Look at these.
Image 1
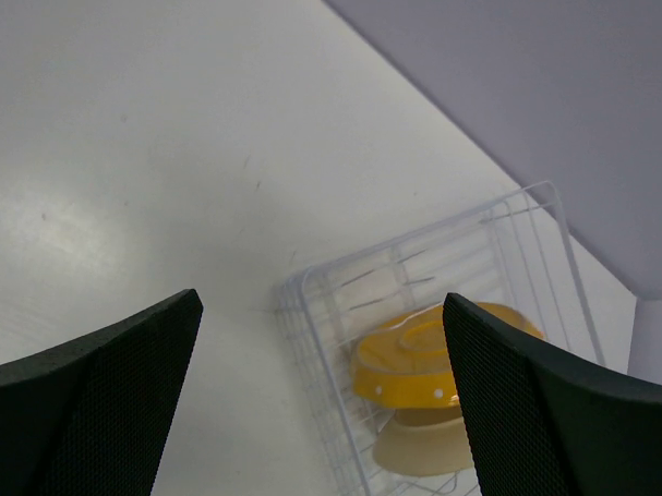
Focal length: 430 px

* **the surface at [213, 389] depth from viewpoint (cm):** 41.2
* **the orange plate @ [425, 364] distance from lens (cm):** 38.1
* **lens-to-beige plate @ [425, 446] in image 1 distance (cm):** 34.3
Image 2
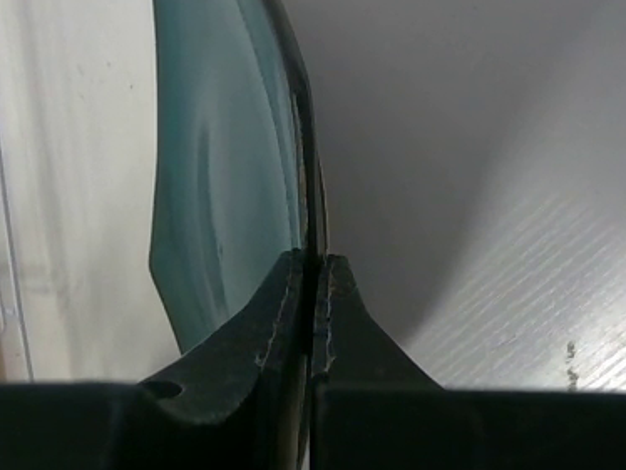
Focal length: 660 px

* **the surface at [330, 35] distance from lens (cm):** 23.9
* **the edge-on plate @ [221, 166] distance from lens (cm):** 21.5
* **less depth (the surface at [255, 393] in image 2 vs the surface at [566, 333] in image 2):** surface at [255, 393] in image 2
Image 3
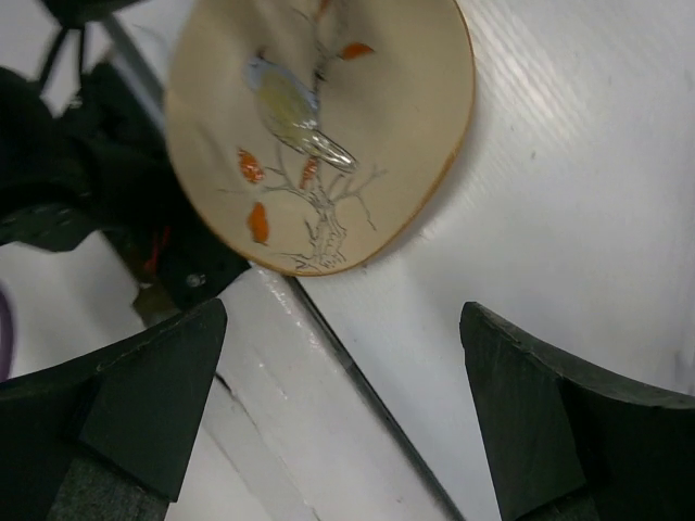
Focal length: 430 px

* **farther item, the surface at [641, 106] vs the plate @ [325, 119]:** plate @ [325, 119]
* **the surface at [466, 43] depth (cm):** 22.1
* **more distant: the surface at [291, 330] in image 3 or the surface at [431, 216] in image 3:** surface at [291, 330] in image 3
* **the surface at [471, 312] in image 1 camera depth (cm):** 12.1
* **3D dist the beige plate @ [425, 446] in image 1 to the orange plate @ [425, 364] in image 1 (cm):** 6.8
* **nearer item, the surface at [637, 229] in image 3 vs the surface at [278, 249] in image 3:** surface at [637, 229] in image 3
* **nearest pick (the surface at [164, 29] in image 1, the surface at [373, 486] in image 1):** surface at [164, 29] in image 1
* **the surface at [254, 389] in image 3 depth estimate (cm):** 31.0
